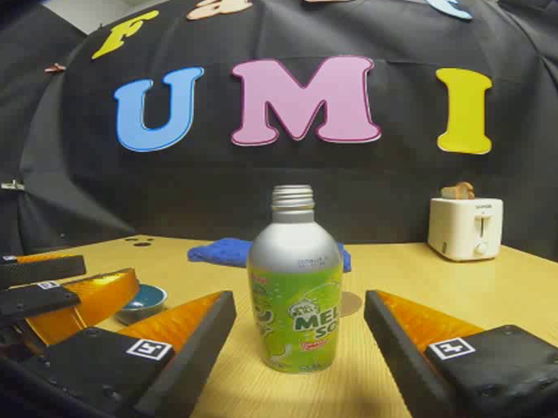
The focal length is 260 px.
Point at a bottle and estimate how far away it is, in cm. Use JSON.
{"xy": [296, 292], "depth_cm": 17.1}
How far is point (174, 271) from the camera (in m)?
0.469
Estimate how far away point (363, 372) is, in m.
0.187
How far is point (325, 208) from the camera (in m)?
0.684
